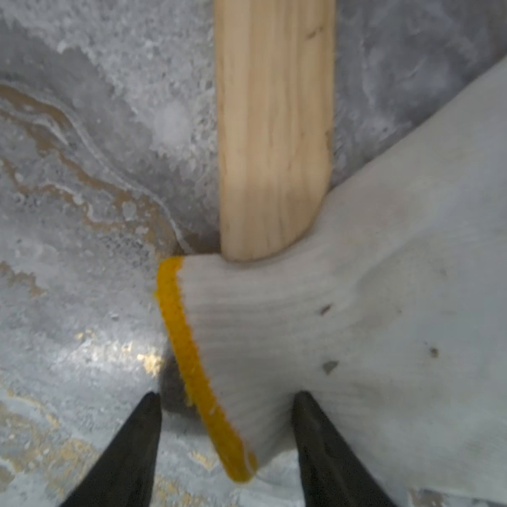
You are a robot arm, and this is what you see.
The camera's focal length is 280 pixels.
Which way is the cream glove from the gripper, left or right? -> Right, I think.
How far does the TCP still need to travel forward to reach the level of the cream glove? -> Estimated 0.007 m.
